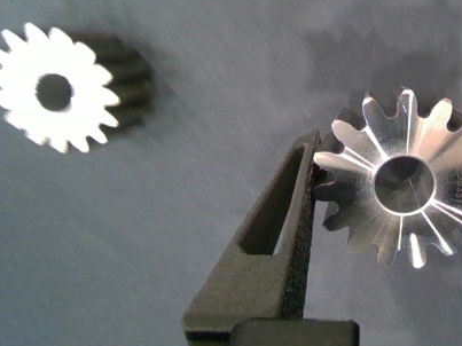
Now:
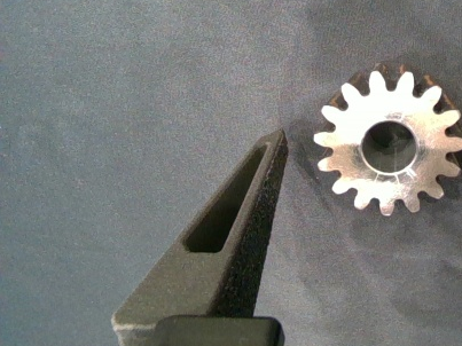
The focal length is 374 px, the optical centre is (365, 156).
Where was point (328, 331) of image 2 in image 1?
[141, 281]
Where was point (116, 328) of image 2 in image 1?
on the gripper
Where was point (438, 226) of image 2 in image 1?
[174, 159]
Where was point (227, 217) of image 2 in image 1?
on the gripper
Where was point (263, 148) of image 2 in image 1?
on the gripper
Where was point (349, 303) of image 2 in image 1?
[143, 249]
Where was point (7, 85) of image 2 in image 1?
out of view
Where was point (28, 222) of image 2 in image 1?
out of view
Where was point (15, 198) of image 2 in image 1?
out of view
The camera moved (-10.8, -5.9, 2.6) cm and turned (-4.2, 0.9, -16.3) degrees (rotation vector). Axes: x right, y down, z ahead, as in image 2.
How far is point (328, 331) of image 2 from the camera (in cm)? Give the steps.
In image 1: (141, 281)
Lens distortion: small
Without the rotation = (141, 281) rotated by (4.2, -0.9, 16.3) degrees = (114, 185)
Shift in x = 114 − 328 = -214 px
Pixels from centre = 114 − 365 = -251 px
Depth = (focal length × move right − pixels from centre × move ahead) ÷ shift = (374 × (-10.8) − (-251) × 2.6) ÷ (-214) = (-4039.2 − (-652.6)) ÷ (-214) = -3386.6 ÷ (-214) = 15.8 cm
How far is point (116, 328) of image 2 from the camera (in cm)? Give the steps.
In image 1: it moves with the camera, so can't triangulate
Depth ≈ 6.2 cm
